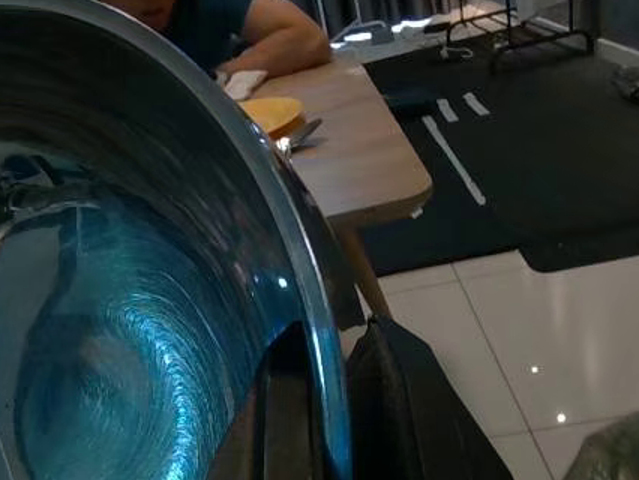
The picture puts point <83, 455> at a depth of thirteen centimetres.
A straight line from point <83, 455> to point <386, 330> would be eight centimetres long.
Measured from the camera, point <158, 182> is twelve centimetres away.
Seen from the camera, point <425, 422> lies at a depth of seven centimetres.
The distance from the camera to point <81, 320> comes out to fourteen centimetres.
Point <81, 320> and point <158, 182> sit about four centimetres from each other.
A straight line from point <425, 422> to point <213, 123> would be five centimetres long.
